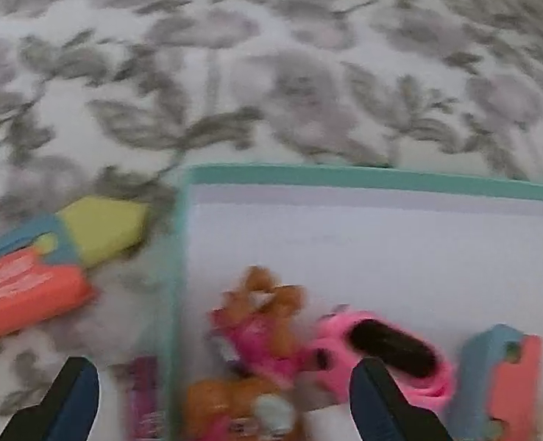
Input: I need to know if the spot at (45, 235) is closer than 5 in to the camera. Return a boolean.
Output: false
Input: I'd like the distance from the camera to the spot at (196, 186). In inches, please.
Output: 8.2 in
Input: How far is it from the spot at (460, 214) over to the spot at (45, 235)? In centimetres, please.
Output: 21.3 cm
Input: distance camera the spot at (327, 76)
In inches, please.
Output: 10.7 in
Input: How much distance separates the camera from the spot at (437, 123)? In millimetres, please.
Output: 270 mm
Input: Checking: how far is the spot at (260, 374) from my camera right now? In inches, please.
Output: 6.3 in
